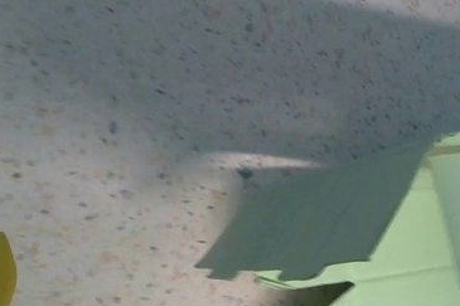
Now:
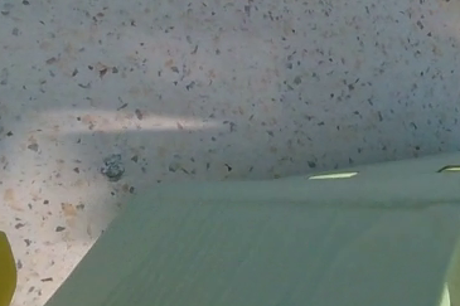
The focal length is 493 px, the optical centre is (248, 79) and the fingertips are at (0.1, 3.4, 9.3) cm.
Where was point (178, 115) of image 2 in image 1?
[289, 136]
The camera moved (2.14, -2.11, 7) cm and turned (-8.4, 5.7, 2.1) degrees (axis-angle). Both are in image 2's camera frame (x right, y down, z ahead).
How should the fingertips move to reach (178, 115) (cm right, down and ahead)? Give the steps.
In image 1: (289, 136)
Lens distortion: small
Corrected for the turn = (289, 136) rotated by (8.4, -5.7, -2.1) degrees = (240, 63)
Disparity in x = 240 − 178 = 62 px
Pixels from centre = 240 − 248 = -8 px
Depth = (focal length × move right − pixels from centre × move ahead) ÷ disparity = (493 × 2.14 − (-8) × 7) ÷ 62 = (1055.02 − (-56)) ÷ 62 = 1111.02 ÷ 62 = 17.9 cm
Right of the camera = (x − centre x) × depth ÷ focal length = (178 − 248) × 17.9 ÷ 493 = -2.5 cm
Down from the camera = (y − centre y) × depth ÷ focal length = (115 − 79) × 17.9 ÷ 493 = 1.3 cm
Offset = (right, down, depth) − fingertips = (-2.5, 1.3, 17.9) − (0.1, 3.4, 9.3) = (-2.6, -2.1, 8.6) cm
Is that point where the fingertips would close? no
